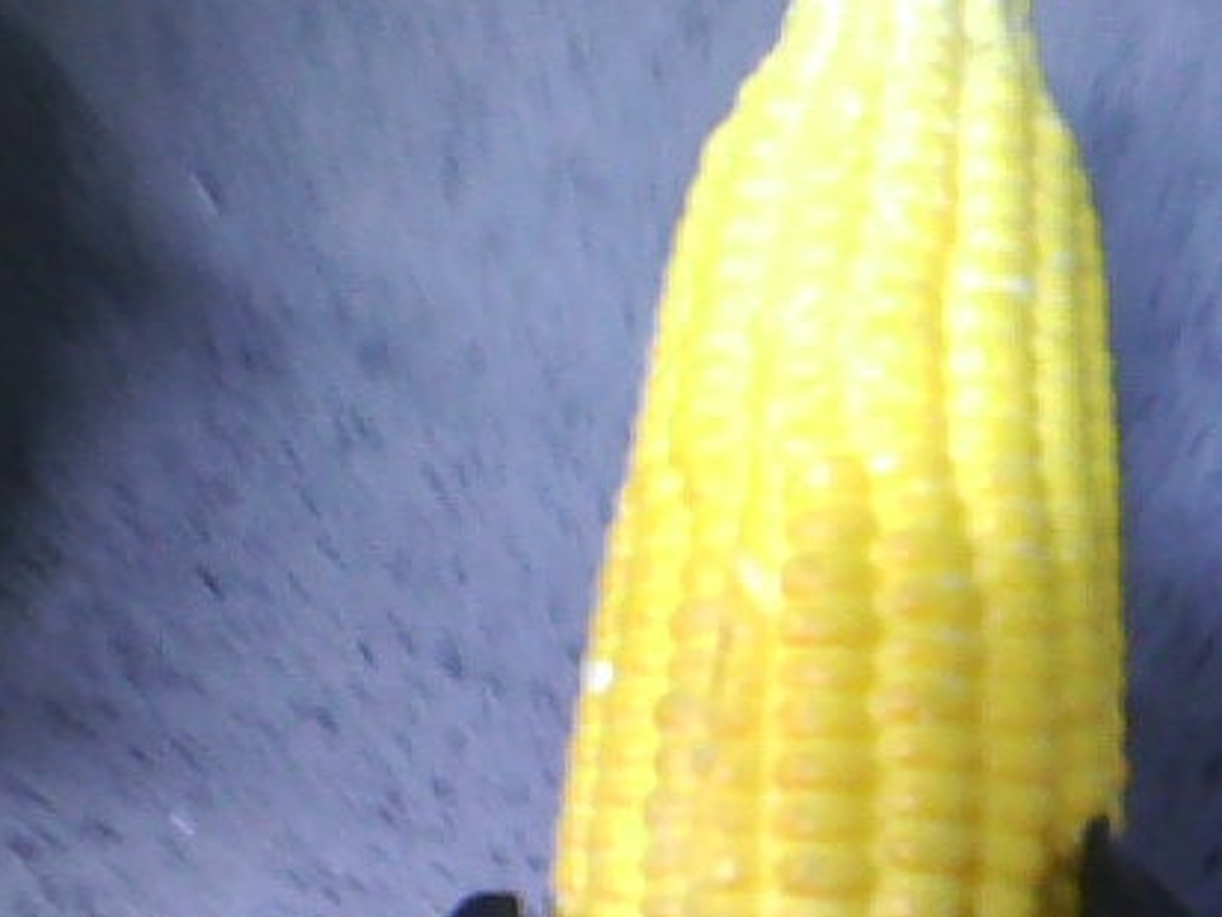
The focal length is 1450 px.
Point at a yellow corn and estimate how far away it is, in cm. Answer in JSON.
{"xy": [844, 740], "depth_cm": 9.7}
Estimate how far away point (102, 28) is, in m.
0.237
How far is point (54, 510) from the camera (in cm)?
21.4
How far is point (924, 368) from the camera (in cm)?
11.2
